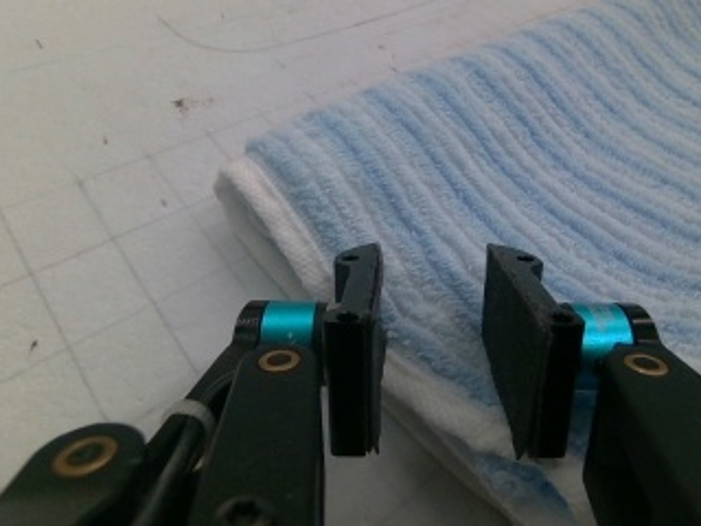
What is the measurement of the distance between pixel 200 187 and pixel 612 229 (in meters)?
0.122

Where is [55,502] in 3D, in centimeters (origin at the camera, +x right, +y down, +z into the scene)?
(-2.9, 2.4, 4.9)

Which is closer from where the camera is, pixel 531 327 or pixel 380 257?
pixel 531 327

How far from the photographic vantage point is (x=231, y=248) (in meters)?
0.132

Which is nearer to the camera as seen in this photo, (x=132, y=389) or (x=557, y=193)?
(x=132, y=389)

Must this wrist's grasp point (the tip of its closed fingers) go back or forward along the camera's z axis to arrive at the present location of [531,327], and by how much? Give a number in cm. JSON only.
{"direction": "back", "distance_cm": 3.8}

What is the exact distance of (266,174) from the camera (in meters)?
0.108

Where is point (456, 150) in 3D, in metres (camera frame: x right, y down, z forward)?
(0.030, -0.032, 0.132)

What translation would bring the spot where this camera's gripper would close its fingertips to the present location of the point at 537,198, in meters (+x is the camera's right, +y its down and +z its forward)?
(0.036, -0.026, 0.022)

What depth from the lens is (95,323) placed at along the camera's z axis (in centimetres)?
11.6

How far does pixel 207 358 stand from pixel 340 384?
5.1 cm

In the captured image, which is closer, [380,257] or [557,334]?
[557,334]

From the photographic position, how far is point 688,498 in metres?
0.044

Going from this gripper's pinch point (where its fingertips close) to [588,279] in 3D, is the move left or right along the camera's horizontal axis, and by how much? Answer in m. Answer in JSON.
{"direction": "right", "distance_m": 0.042}

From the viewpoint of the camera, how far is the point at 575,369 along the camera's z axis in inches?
2.79

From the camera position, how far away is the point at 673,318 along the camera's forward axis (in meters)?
0.111

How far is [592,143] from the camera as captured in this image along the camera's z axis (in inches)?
6.20

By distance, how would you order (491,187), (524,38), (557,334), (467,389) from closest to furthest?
(557,334) < (467,389) < (491,187) < (524,38)

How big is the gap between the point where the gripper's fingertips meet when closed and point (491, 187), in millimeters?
39

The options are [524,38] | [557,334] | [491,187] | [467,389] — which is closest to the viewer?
[557,334]

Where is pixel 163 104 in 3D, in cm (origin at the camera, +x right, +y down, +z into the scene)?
(-6.2, -5.3, 16.3)

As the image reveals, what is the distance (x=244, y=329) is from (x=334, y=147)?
5.3 centimetres

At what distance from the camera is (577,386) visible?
0.240 feet

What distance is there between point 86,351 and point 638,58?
0.213 metres

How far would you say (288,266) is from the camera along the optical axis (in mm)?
106

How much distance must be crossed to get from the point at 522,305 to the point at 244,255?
0.079 meters

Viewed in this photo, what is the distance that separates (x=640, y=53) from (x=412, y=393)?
176 mm
